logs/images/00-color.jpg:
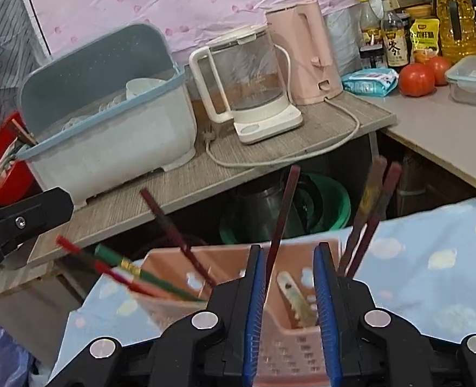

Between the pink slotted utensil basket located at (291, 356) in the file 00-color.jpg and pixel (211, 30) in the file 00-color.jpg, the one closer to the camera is the pink slotted utensil basket located at (291, 356) in the file 00-color.jpg.
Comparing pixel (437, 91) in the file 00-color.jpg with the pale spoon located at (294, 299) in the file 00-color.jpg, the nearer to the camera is the pale spoon located at (294, 299) in the file 00-color.jpg.
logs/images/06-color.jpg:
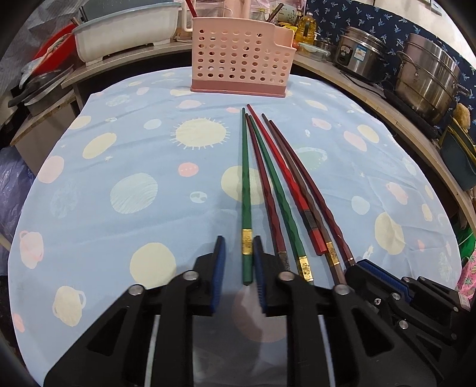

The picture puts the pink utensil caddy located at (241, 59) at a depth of 251 mm.
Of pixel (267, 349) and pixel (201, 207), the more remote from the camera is pixel (201, 207).
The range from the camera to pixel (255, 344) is 85 mm.
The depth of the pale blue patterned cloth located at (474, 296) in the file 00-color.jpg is 289 mm.
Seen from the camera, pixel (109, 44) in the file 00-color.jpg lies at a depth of 675 mm.
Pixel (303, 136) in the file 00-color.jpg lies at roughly 631 mm from the camera.
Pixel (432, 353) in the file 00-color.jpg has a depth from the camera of 65 mm.
